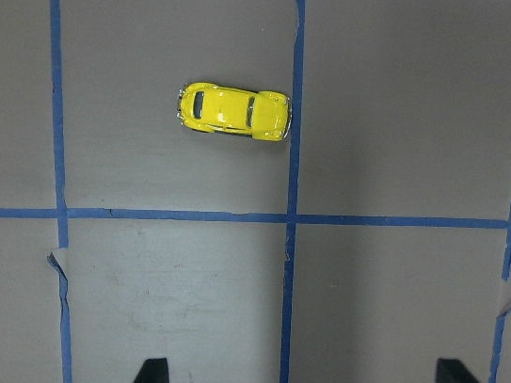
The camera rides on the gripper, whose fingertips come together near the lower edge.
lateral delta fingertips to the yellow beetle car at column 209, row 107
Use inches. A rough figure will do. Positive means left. +3
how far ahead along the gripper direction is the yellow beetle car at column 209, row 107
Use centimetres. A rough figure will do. 27
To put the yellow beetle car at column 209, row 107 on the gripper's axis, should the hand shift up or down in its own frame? up
